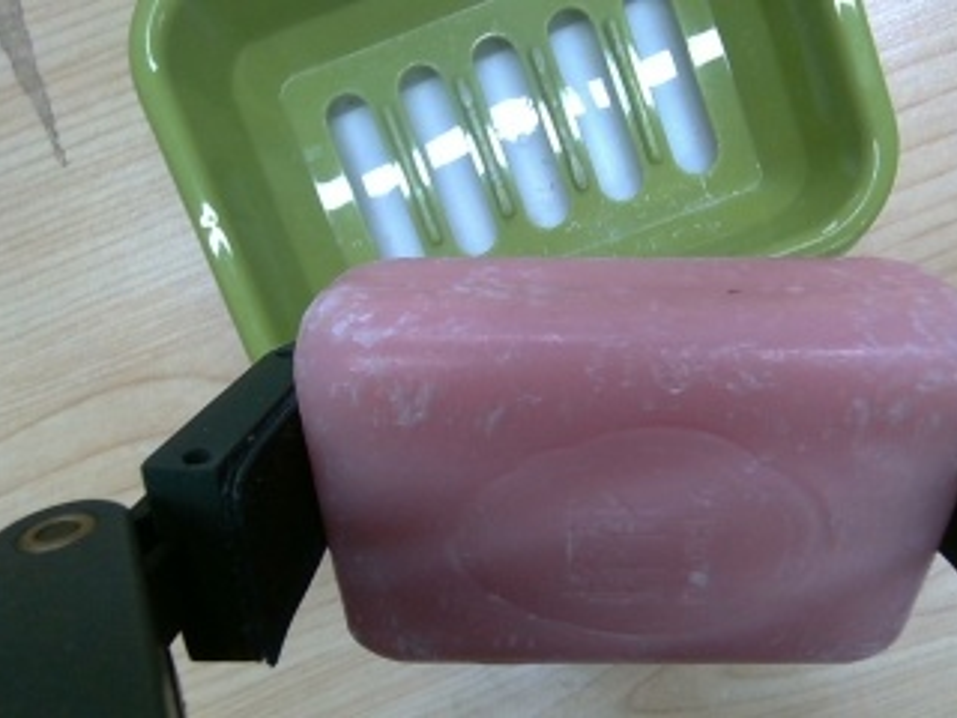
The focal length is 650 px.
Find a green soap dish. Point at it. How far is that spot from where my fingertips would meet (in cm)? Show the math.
Where the fingertips would meet: pixel (611, 370), depth ≈ 11.2 cm
Green soap dish: pixel (384, 127), depth ≈ 14.4 cm
Ahead = object depth − fingertip depth = 14.4 − 11.2 = 3.2 cm
Right of the fingertips ≈ -4.8 cm
Down from the fingertips ≈ -5.4 cm
Distance = √(ahead² + right² + down²) = √(3.2² + (-4.8)² + (-5.4)²) = 7.9 cm
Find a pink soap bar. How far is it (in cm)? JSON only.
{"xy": [644, 447], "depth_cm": 7.0}
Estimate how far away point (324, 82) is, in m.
0.141
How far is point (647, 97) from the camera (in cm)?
14.4
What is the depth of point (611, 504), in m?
0.073
